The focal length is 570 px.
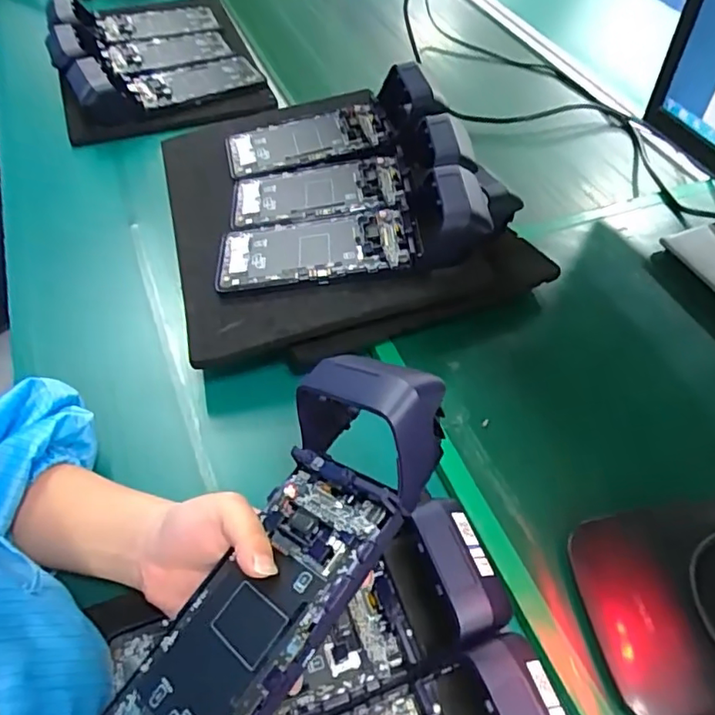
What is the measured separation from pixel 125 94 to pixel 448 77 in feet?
1.553

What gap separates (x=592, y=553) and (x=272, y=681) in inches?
8.78

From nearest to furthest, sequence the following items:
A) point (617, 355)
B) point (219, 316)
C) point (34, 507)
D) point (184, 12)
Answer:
point (34, 507) < point (219, 316) < point (617, 355) < point (184, 12)

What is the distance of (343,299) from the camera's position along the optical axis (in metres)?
0.450

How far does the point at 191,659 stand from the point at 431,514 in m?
0.151

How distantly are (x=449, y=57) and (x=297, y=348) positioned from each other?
2.034ft

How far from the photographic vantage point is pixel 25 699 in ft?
0.772

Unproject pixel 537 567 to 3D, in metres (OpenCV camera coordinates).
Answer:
(0.116, 0.135, 0.368)

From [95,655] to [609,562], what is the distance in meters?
0.297

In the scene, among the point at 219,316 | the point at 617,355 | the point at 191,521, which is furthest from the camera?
the point at 617,355

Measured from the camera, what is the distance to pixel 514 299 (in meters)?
0.508

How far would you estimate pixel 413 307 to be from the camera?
455 mm

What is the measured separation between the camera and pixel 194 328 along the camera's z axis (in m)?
0.449

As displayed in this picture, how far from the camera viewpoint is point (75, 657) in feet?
0.892

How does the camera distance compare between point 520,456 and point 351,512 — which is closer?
point 351,512

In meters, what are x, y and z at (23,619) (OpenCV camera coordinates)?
(-0.148, 0.116, 0.253)

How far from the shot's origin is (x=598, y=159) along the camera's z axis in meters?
0.742

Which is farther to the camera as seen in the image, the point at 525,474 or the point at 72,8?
the point at 72,8

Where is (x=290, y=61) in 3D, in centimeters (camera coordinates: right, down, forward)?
(-11.3, -50.3, 97.3)

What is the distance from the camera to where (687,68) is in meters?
0.542

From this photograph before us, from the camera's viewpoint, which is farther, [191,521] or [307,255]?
[307,255]

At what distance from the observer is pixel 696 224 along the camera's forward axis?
1.961ft

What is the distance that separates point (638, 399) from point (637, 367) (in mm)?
36
